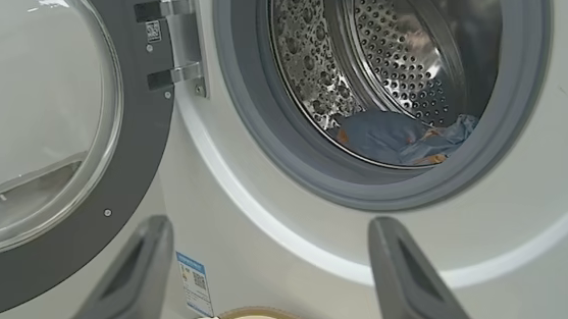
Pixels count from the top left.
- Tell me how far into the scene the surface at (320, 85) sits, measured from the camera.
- 708 mm
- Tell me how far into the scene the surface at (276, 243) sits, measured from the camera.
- 540 mm
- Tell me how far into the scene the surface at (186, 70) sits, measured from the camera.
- 545 mm
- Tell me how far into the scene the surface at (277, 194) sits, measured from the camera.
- 542 mm
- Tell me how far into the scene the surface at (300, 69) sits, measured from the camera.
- 692 mm
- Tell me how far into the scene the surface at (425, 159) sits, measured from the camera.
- 460 mm
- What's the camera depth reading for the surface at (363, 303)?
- 492 mm
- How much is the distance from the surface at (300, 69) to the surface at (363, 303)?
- 334 mm
